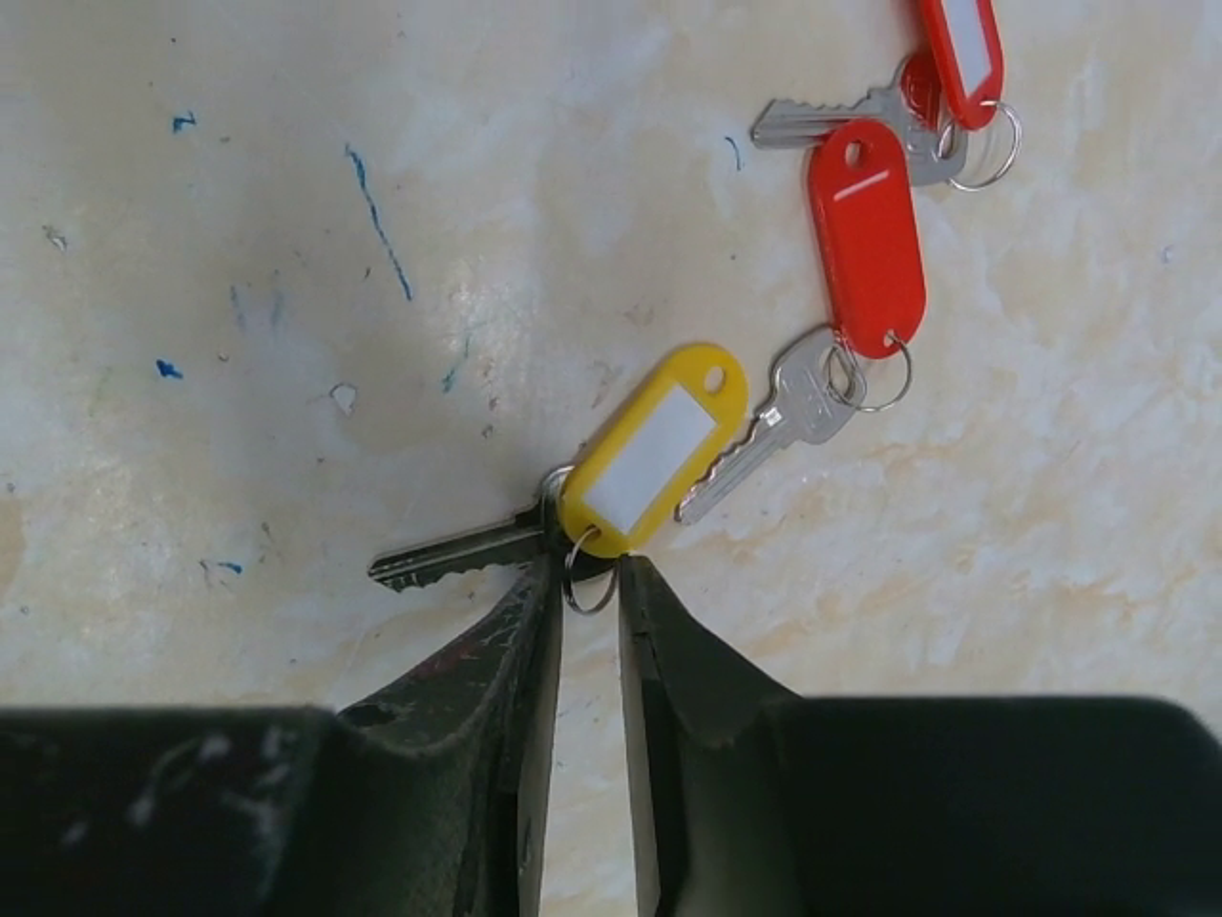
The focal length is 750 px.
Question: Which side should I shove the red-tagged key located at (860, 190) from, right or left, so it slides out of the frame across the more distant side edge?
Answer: right

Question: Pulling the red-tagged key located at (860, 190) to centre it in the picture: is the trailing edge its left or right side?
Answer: right

